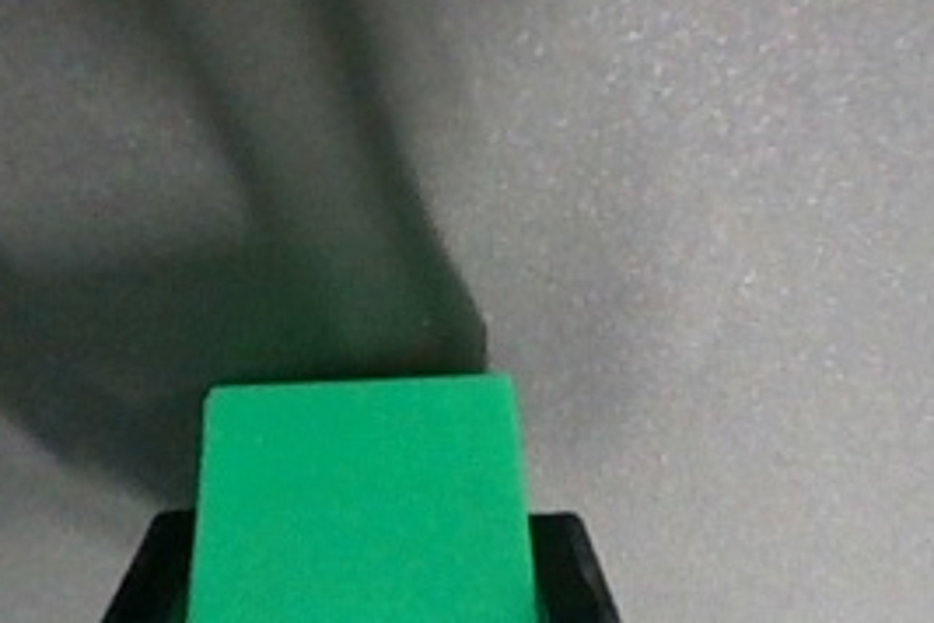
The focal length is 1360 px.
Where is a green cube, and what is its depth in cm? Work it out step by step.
Location: (369, 593)
Opposite edges: (187, 606), (533, 591)
Size in pixels = sqrt((533 - 187)**2 + (606 - 591)**2) = 346 px
Real size ~ 3.4 cm
Distance = focal length * real size / size in pixels = 1360 * 3.4 / 346 = 13.4 cm
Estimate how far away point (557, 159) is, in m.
0.138
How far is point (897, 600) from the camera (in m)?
0.214
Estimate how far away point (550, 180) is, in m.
0.140
